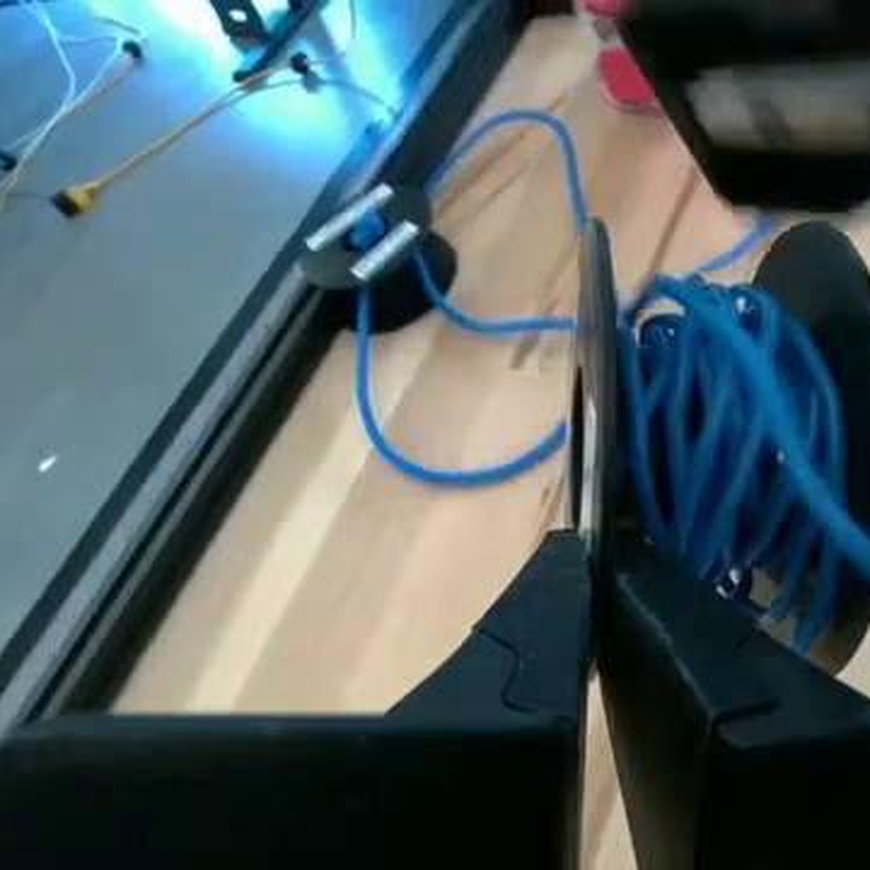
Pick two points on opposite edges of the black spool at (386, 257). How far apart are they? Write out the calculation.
True size ≈ 5.7 cm
Edge pixels: (325, 294), (431, 232)
Apparent size = √((431 − 325)² + (294 − 232)²) = 123 px
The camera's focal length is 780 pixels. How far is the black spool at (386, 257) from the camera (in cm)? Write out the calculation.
Distance = focal length × true size ÷ apparent size = 780 × 5.7 ÷ 123 = 36.1 cm
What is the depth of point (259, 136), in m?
2.445
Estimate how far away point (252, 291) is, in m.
1.977
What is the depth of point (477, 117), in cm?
45.6
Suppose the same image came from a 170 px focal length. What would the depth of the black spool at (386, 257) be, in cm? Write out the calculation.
Distance = focal length × true size ÷ apparent size = 170 × 5.7 ÷ 123 = 7.9 cm
